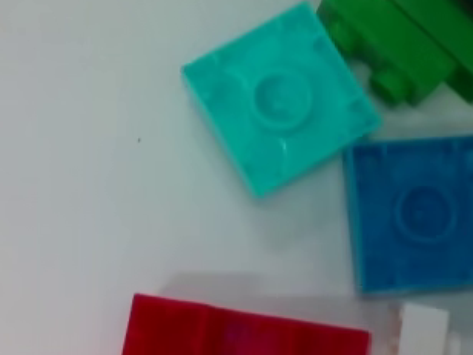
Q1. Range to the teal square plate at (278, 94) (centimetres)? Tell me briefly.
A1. From the viewpoint of this photo, the teal square plate at (278, 94) is 19.6cm away.

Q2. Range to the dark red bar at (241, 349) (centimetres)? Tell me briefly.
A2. From the viewpoint of this photo, the dark red bar at (241, 349) is 18.4cm away.

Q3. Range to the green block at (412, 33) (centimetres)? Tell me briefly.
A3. From the viewpoint of this photo, the green block at (412, 33) is 20.0cm away.

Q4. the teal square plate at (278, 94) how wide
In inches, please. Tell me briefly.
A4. The true width of the teal square plate at (278, 94) is 1.3in.

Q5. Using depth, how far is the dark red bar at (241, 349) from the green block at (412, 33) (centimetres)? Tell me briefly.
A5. The distance from the dark red bar at (241, 349) to the green block at (412, 33) is 7.5cm.

